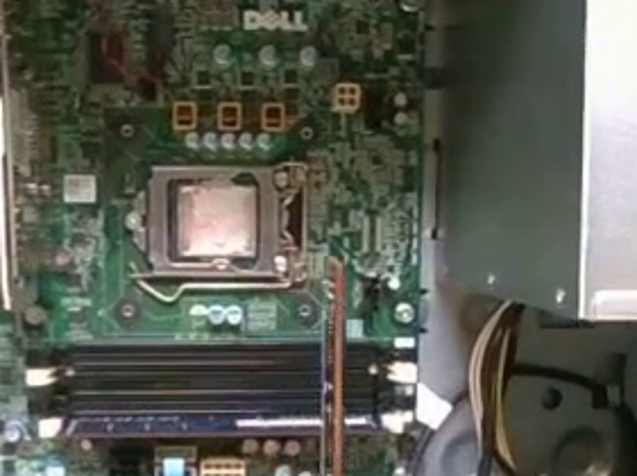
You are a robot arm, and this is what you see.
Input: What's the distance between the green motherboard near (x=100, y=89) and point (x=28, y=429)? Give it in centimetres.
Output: Around 14.6 cm, point to point.
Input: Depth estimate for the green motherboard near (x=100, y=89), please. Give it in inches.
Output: Estimated at 14.6 in.
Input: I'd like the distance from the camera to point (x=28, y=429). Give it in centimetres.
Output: Roughly 36.9 cm.
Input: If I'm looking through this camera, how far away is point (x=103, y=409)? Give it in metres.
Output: About 0.367 m.
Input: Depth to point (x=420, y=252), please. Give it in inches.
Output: Point (x=420, y=252) sits about 15.6 in away.
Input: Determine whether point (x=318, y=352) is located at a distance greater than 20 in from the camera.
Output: No
